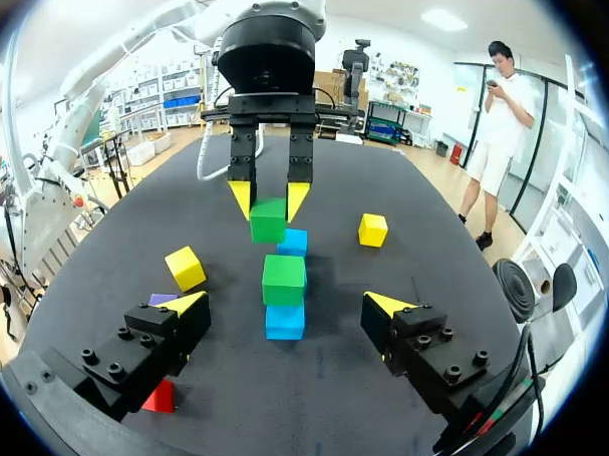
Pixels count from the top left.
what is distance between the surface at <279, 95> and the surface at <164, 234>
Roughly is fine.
23 cm
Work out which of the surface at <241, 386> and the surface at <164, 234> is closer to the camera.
The surface at <241, 386>
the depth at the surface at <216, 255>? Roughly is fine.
23 cm
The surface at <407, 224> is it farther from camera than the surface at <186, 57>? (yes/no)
No
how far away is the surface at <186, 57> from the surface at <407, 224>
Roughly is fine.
486 cm
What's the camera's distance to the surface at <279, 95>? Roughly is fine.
15 cm
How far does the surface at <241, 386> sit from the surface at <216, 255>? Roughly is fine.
15 cm
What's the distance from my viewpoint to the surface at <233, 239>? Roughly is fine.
26 cm
